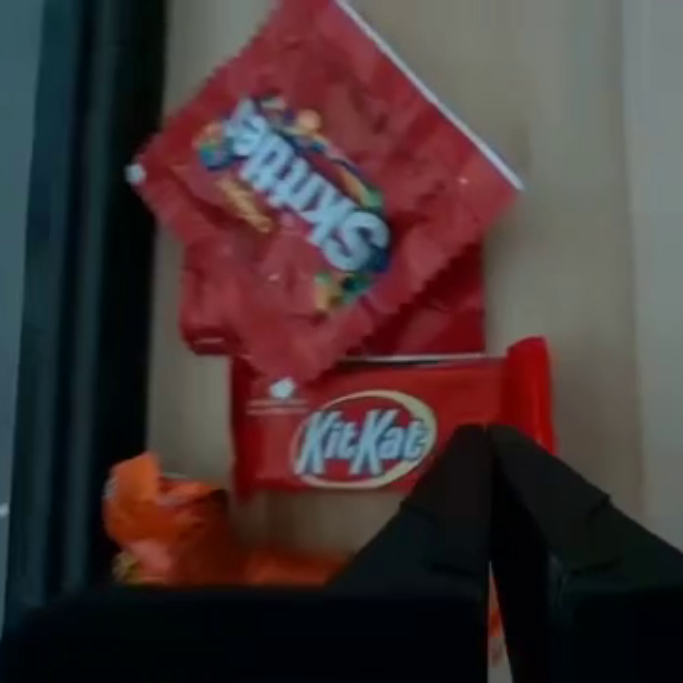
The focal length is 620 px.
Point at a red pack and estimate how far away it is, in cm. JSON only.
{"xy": [315, 167], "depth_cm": 14.0}
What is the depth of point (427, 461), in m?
0.137
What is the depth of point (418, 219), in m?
0.137
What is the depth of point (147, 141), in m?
0.174
